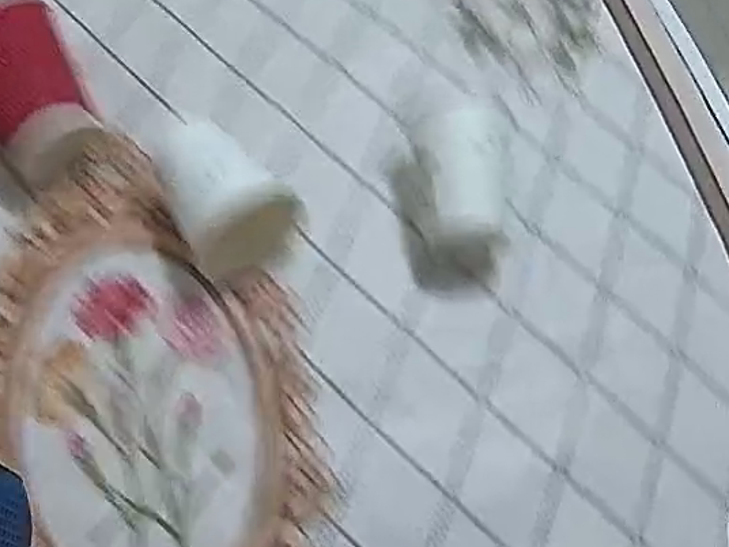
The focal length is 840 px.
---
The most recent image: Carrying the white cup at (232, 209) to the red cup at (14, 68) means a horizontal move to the left in the frame.
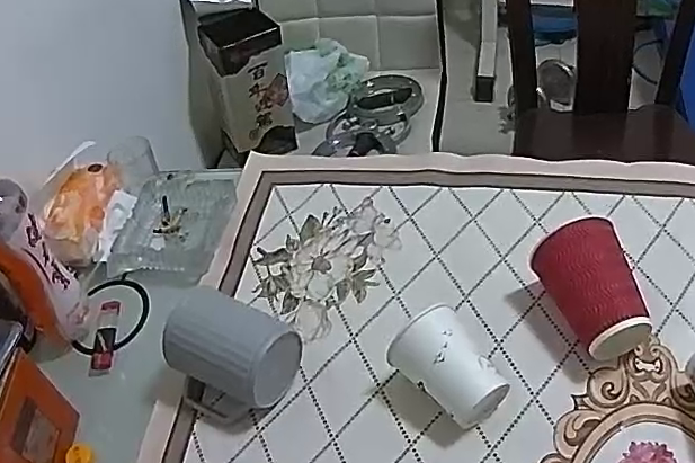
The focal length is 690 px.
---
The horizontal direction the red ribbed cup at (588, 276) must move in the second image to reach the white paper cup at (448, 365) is left.
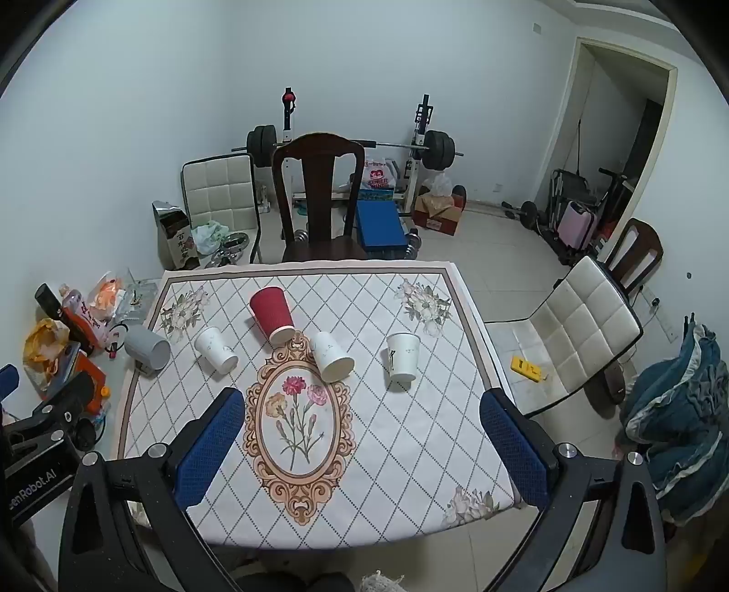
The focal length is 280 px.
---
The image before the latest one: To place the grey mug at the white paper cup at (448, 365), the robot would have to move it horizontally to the right in the image.
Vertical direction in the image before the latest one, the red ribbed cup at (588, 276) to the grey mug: down.
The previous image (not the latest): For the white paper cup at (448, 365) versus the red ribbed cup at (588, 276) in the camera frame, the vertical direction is down.
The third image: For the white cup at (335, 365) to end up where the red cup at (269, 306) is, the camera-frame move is 15 centimetres to the left, 11 centimetres up and 6 centimetres forward.
